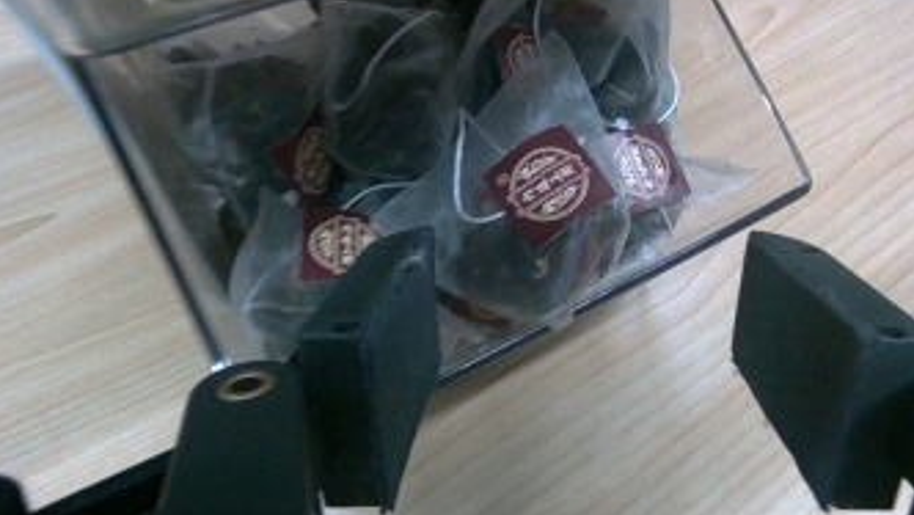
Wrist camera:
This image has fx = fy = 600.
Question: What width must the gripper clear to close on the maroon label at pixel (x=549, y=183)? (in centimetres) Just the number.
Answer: 1.9

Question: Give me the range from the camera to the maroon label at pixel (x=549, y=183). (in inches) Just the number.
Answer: 4.6

